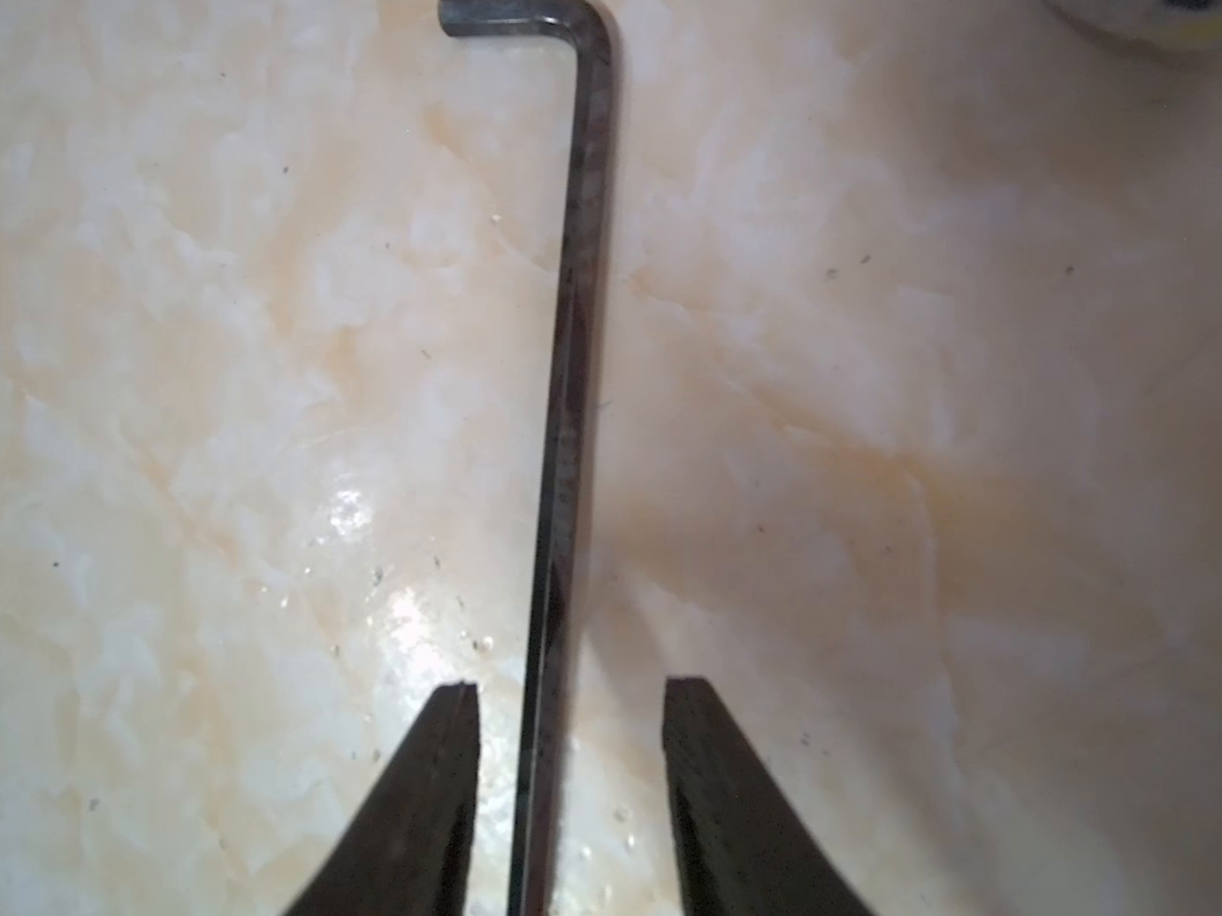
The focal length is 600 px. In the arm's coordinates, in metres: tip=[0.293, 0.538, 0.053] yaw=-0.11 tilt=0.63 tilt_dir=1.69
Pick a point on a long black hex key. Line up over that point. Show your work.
Long black hex key: pixel (525, 11)
Spot straight below the gripper: (589, 669)
Error right in the image: about -0.014 m
Error up in the image: about 0.139 m
Image right, in the arm's axes = (cos(yaw), sin(yaw)) = (cos(-0.11), sin(-0.11)) = (0.994, -0.110)
Image up, in the arm's axes = (-sin(yaw), cos(yaw)) = (0.110, 0.994)
Move = error right * image right + error up * image up = -0.014 * (0.994, -0.110) + 0.139 * (0.110, 0.994) = (0.001, 0.140) m
Target = tip + move = (0.293, 0.538) + (0.001, 0.140) = (0.294, 0.678) m
Distance to move = sqrt(0.001^2 + 0.140^2) = 0.140 m
Already lined up (within 0.02 m)? 0.140 >= 0.02, so no
